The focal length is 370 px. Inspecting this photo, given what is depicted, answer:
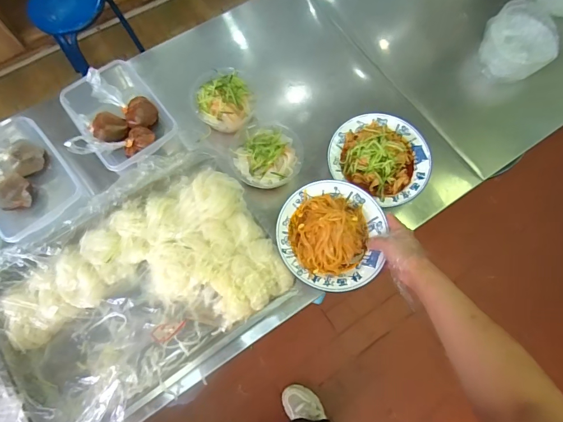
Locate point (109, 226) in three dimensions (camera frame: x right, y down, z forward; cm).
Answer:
(-30.9, 2.9, 65.8)

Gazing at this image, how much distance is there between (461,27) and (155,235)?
1221 millimetres

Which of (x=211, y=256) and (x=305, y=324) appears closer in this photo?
(x=211, y=256)

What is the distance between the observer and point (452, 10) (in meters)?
1.271

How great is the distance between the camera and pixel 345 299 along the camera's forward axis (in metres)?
1.354

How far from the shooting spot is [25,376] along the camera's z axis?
605mm

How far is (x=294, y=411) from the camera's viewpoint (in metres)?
1.239

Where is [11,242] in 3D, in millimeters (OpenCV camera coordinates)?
(-462, 53, 628)

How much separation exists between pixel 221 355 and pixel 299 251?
0.226m

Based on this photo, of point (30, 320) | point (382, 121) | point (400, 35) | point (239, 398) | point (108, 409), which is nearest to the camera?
point (108, 409)

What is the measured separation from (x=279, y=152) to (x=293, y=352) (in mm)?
881

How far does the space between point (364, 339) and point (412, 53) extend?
109.4 centimetres

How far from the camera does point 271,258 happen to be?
2.088ft

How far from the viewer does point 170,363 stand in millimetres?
629

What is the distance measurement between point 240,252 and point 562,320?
171.3 centimetres

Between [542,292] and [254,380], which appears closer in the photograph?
[254,380]

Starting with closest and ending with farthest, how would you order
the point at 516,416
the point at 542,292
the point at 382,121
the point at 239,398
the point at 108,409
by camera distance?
the point at 516,416
the point at 108,409
the point at 382,121
the point at 239,398
the point at 542,292

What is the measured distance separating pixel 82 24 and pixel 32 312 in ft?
4.018

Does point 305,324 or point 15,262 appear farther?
point 305,324

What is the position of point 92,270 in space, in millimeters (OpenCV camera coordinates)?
(-330, 103, 641)

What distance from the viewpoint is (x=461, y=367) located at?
45.1 cm

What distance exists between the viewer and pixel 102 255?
0.653 m

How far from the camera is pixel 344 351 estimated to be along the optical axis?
4.394ft
